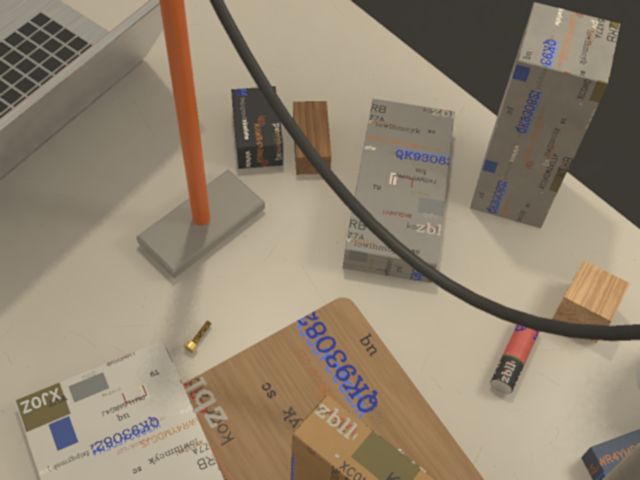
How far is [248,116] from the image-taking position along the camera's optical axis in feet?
2.915

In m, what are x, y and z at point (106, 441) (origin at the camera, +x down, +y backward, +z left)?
(0.165, -0.731, 0.175)

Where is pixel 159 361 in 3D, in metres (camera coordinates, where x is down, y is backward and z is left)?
(0.105, -0.770, 0.139)

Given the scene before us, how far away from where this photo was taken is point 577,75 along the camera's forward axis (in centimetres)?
69.8

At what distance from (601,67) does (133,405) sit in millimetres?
470

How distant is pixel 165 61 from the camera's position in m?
0.970

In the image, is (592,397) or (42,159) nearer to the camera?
(592,397)

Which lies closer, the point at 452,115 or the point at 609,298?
the point at 609,298

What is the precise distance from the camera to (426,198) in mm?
845

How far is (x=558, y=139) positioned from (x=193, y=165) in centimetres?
31.3

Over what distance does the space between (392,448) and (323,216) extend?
0.336 metres

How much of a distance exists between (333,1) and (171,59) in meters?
0.422

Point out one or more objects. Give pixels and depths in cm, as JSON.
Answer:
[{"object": "block", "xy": [591, 297], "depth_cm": 78.4}]

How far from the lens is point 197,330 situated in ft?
2.631

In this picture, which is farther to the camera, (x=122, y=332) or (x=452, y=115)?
(x=452, y=115)

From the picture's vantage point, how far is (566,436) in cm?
76.2

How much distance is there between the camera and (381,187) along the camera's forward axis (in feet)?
2.786

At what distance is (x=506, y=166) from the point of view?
32.02 inches
